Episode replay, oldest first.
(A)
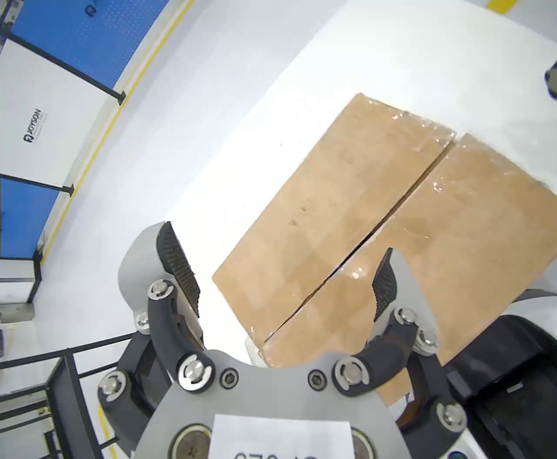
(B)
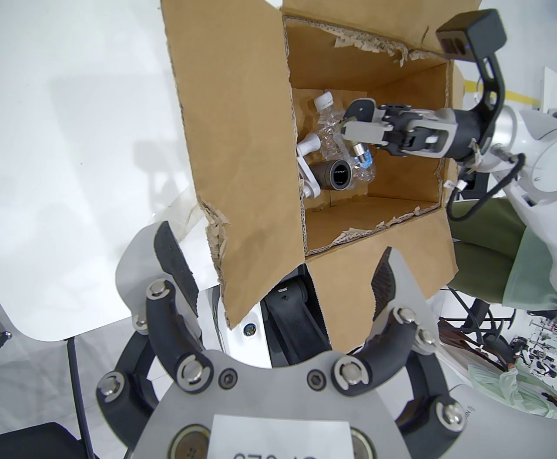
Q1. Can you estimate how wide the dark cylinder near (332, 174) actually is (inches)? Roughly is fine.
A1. 2

